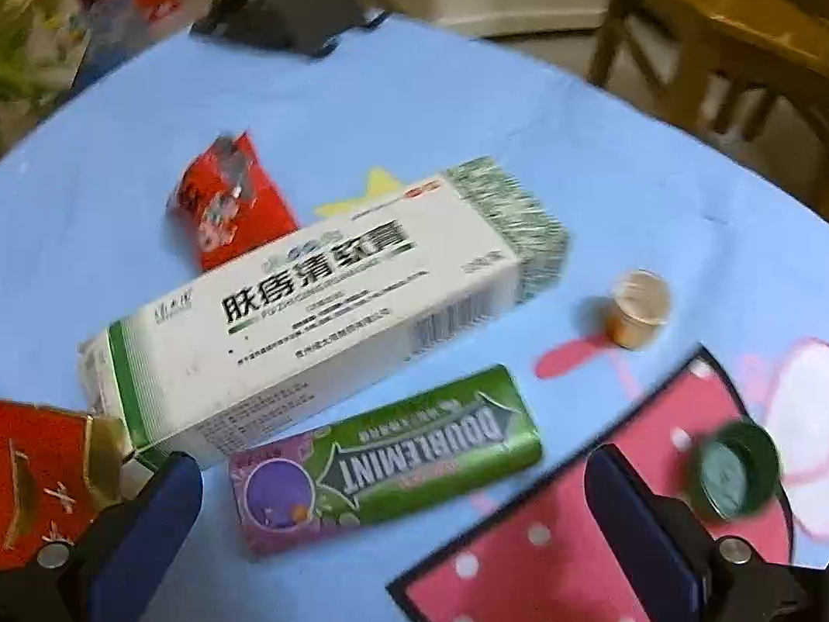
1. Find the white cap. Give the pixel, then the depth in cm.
I can't answer that: there isn't a white cap in the photo.
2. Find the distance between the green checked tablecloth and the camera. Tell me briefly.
The camera can't see the green checked tablecloth from here.
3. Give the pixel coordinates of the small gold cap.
(639, 307)
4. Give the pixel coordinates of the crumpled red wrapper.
(230, 198)
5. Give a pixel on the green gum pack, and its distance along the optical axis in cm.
(393, 462), 12.1 cm
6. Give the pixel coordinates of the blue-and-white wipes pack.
I can't tell, because I don't see any blue-and-white wipes pack.
